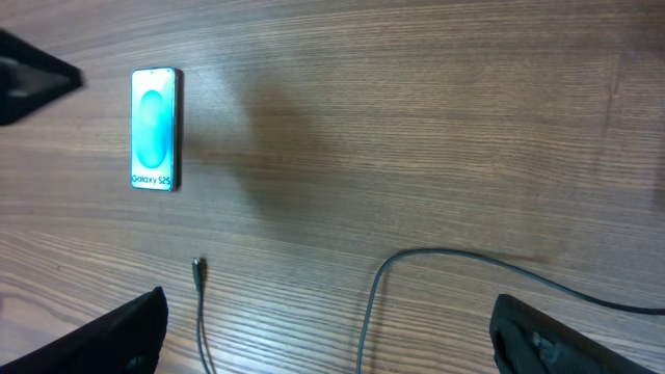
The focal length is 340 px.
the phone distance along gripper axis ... 32.1 centimeters.
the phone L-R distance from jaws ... Left by 21.3 centimeters.
